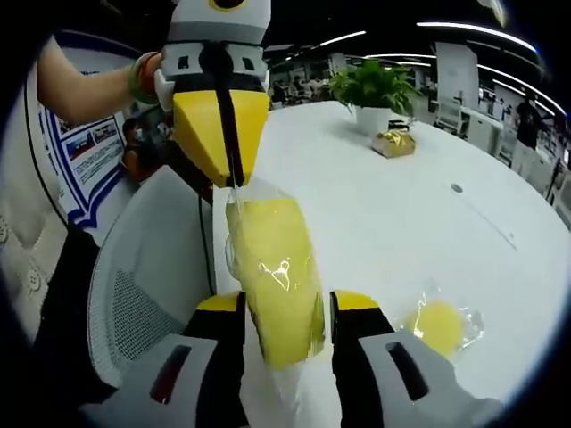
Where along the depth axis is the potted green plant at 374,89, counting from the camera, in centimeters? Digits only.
53.1
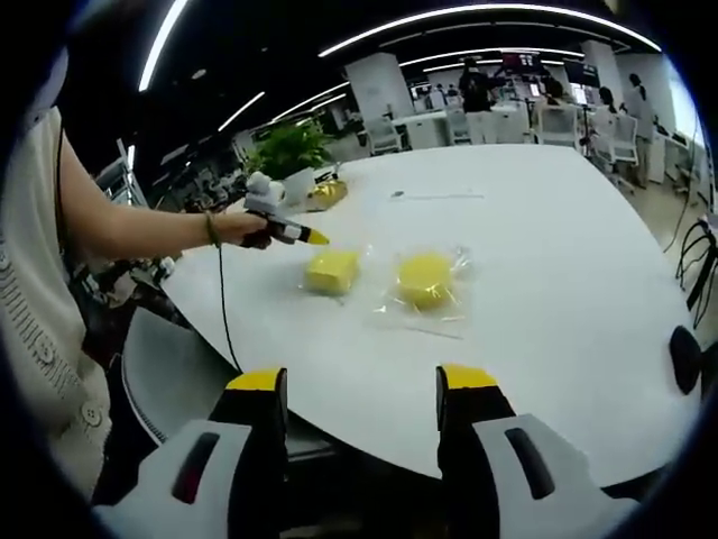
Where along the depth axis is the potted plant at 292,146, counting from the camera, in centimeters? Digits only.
79.9
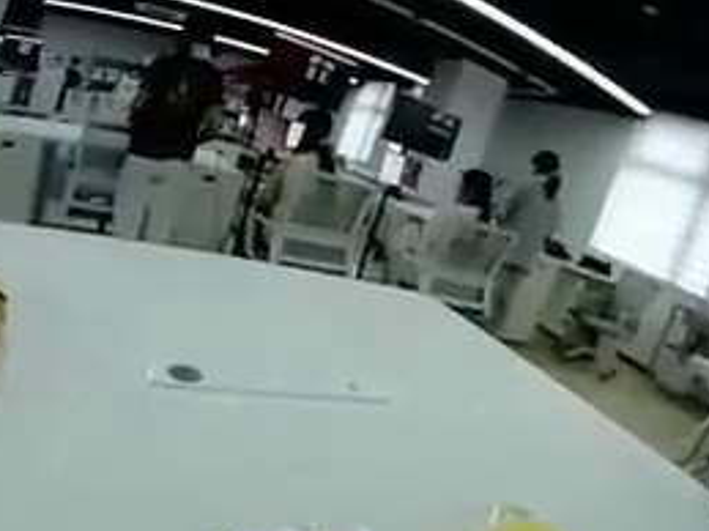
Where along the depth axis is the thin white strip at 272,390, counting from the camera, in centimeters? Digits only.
65.0
